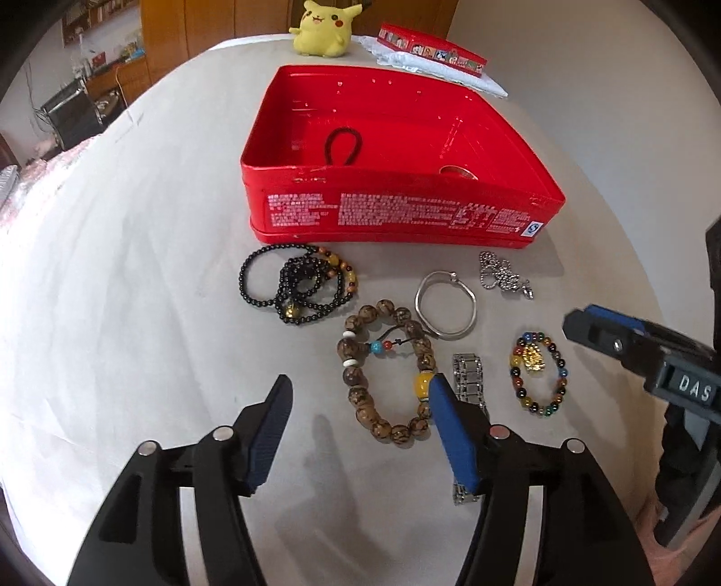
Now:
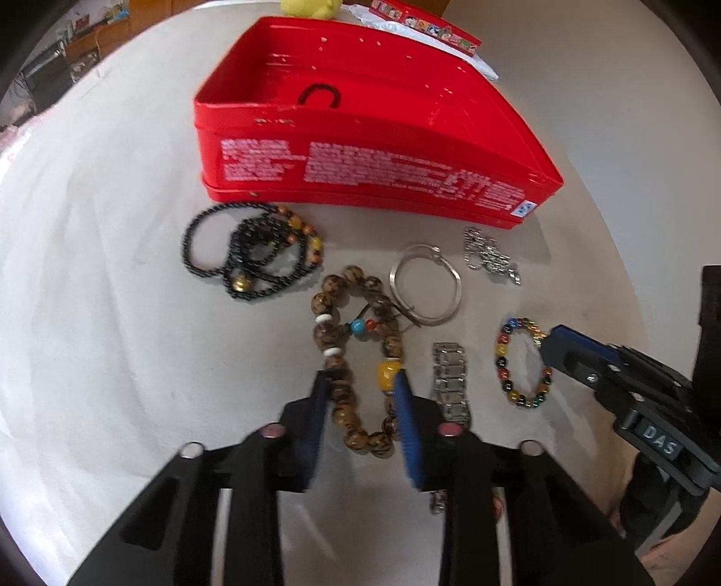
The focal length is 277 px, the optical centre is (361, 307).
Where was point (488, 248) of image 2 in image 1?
[500, 269]
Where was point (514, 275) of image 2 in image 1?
[527, 291]
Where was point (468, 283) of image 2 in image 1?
[483, 301]
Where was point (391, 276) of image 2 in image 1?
[415, 301]
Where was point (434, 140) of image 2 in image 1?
[441, 182]
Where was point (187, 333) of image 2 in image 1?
[247, 352]
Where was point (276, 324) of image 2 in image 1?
[321, 343]
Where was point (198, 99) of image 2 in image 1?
[244, 161]
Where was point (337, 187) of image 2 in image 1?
[366, 228]
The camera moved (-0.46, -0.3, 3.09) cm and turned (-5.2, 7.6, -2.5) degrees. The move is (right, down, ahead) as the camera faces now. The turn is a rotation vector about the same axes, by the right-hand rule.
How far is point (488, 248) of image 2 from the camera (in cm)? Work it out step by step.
Match in image 1: (500, 269)
Lens distortion: too large to triangulate
Estimated depth ≈ 19.1 cm
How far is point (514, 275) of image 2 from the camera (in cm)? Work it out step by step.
Match in image 1: (527, 291)
Lens distortion: too large to triangulate
Estimated depth ≈ 19.0 cm
